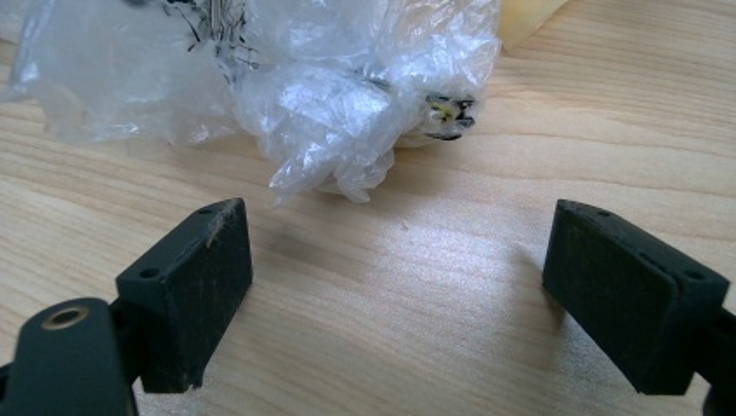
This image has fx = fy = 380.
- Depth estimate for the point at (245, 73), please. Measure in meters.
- It's 0.09 meters away.
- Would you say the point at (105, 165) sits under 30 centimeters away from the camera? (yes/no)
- yes
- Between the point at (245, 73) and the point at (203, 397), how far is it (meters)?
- Estimated: 0.08 meters.
